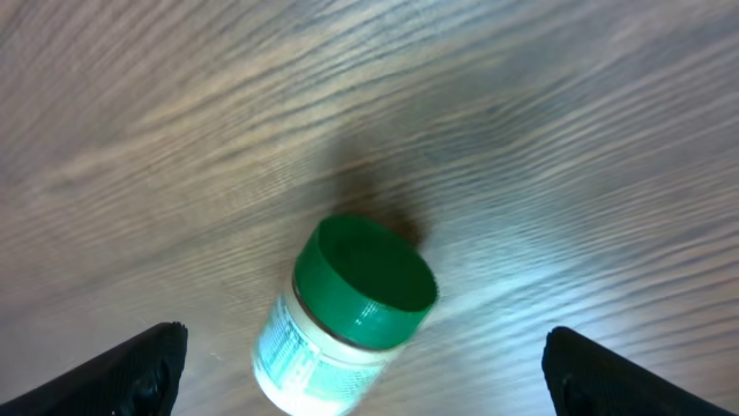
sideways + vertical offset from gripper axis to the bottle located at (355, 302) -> 0.004 metres to the left, 0.021 metres down
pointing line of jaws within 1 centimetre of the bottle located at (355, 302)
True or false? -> false
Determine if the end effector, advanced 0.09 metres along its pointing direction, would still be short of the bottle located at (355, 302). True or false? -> false
